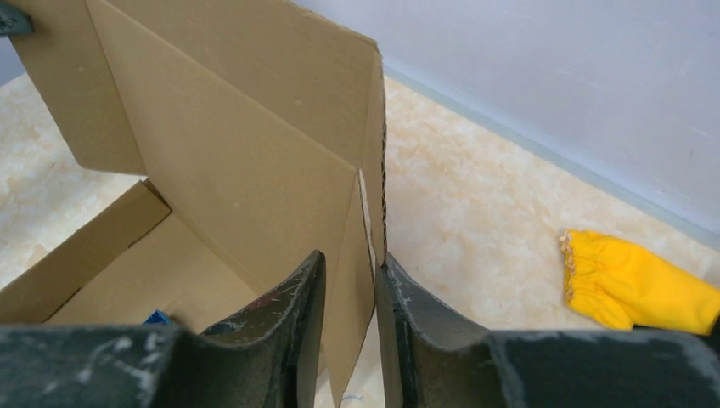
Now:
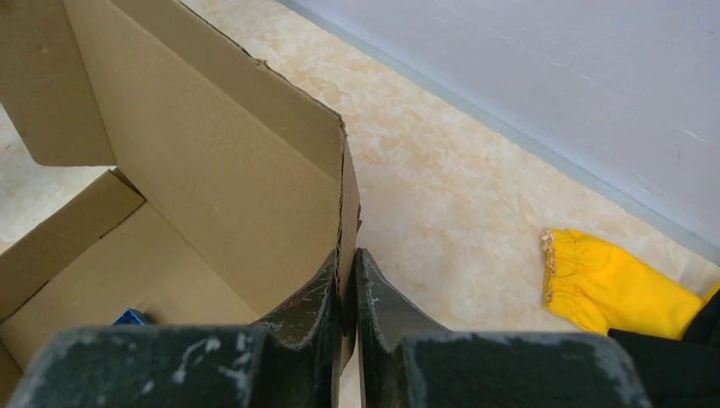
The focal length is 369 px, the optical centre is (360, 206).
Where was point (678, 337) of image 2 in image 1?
[707, 332]
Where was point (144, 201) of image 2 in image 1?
[170, 211]
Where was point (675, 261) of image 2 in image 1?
[697, 259]
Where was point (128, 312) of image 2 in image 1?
[156, 313]
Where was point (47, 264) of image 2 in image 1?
[83, 269]
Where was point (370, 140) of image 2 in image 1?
[387, 151]
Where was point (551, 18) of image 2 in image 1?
[556, 29]
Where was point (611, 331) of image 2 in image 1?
[635, 327]
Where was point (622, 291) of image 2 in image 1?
[644, 287]
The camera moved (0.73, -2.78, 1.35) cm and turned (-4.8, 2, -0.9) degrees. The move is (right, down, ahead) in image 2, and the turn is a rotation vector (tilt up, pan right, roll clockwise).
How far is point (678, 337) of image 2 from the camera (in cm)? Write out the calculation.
Match in image 1: (707, 332)
Lens distortion: small
Without the rotation = (707, 332) rotated by (4.8, -2, 0.9) degrees = (674, 300)
Parallax in y = 300 - 337 = -37 px
Pixels from centre = 300 - 206 = 94 px
Depth = (focal length * move down - pixels from centre * move ahead) / parallax = (369 * (-2.78) - 94 * 1.35) / (-37) = (-1025.82 - 126.9) / (-37) = -1152.72 / (-37) = 31.2 cm
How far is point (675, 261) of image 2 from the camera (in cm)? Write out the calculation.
Match in image 1: (697, 259)
Lens distortion: small
Without the rotation = (697, 259) rotated by (4.8, -2, 0.9) degrees = (671, 232)
Parallax in y = 232 - 261 = -29 px
Pixels from centre = 232 - 206 = 26 px
Depth = (focal length * move down - pixels from centre * move ahead) / parallax = (369 * (-2.78) - 26 * 1.35) / (-29) = (-1025.82 - 35.1) / (-29) = -1060.92 / (-29) = 36.6 cm
